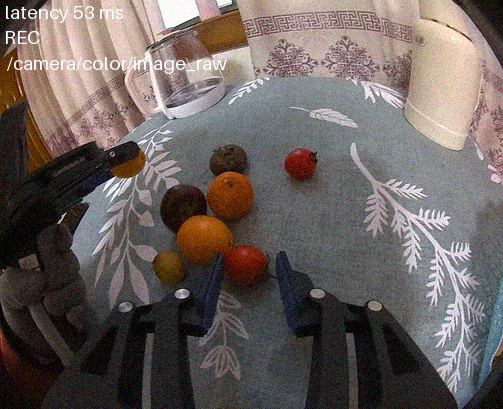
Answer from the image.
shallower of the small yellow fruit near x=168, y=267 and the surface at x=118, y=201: The small yellow fruit near x=168, y=267.
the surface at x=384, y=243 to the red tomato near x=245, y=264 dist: 10.3 centimetres.
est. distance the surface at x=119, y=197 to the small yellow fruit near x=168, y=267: 17.6 centimetres.
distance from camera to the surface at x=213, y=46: 42.0 centimetres.
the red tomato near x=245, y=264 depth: 11.6 centimetres.
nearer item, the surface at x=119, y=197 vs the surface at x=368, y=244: The surface at x=368, y=244.
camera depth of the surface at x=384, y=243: 11.6 centimetres.
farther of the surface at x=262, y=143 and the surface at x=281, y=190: The surface at x=262, y=143.
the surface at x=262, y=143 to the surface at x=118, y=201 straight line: 20.9 centimetres.
